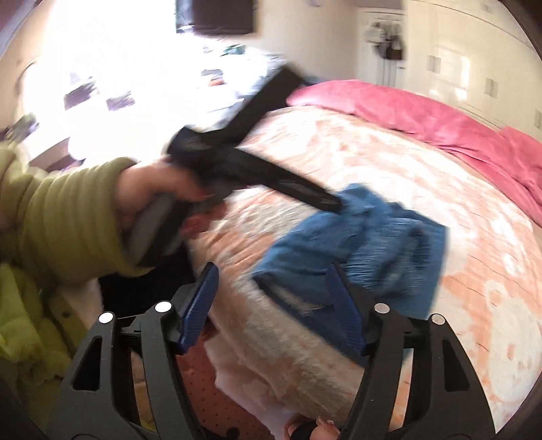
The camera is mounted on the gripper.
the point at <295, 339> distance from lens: 0.193 meters.
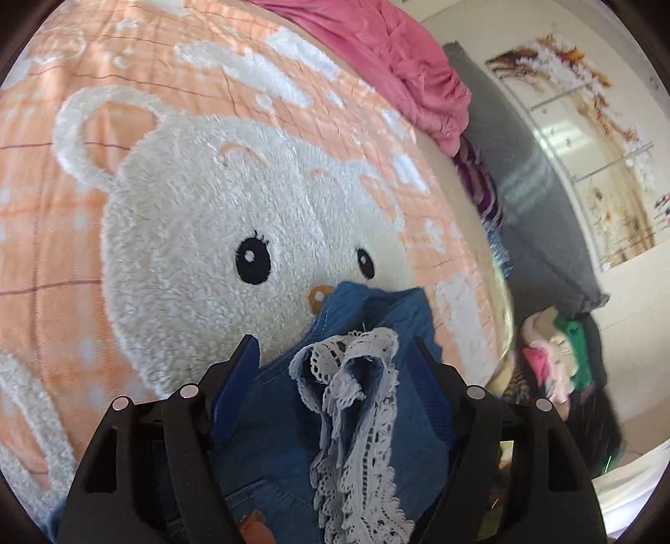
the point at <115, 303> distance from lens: 0.084 meters.
